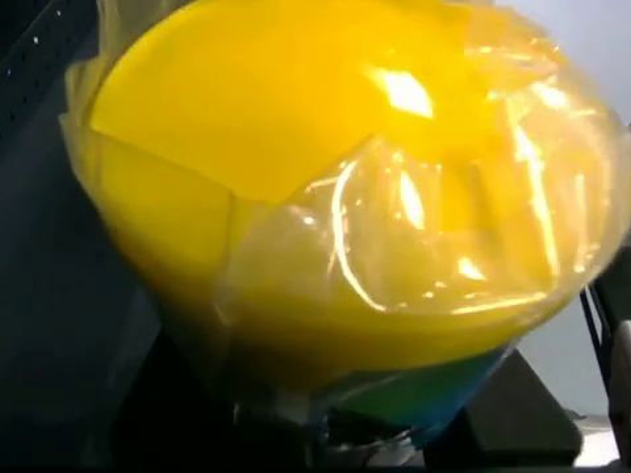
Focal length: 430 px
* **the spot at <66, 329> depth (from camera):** 9.9 inches.
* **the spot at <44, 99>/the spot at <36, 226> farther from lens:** The spot at <44, 99>.
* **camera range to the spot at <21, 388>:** 9.1 inches.
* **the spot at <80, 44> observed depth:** 18.2 inches.
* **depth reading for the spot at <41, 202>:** 12.3 inches.
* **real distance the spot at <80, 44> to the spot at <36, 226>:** 10.5 inches.
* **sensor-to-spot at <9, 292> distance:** 10.4 inches.
